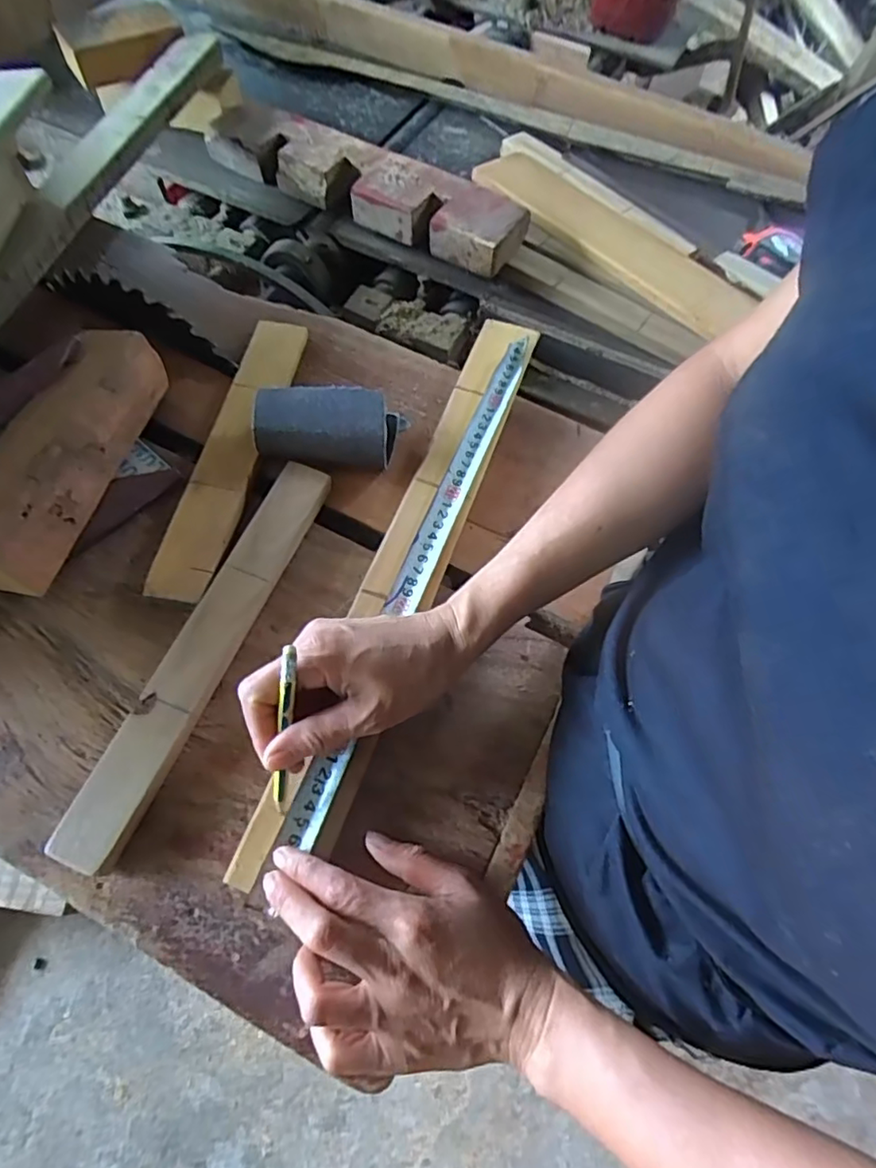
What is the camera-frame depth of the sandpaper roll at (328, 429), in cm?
46.8
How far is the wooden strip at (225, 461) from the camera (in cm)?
47.3
